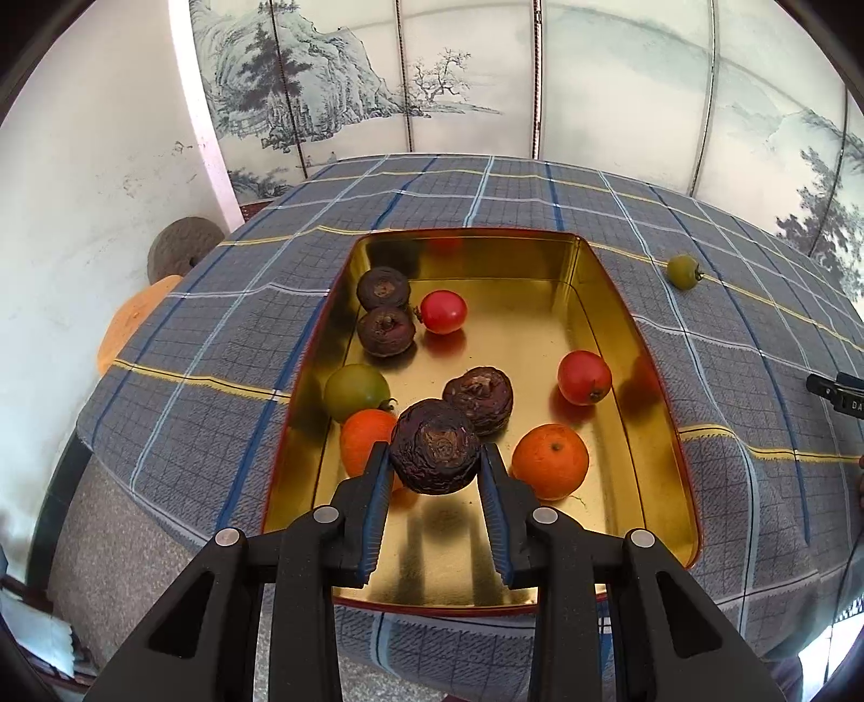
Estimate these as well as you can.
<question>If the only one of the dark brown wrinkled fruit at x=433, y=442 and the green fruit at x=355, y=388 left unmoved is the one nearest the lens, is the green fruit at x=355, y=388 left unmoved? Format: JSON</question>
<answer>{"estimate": "no"}</answer>
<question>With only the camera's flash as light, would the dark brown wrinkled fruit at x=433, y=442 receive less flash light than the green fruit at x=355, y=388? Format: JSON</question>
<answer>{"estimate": "no"}</answer>
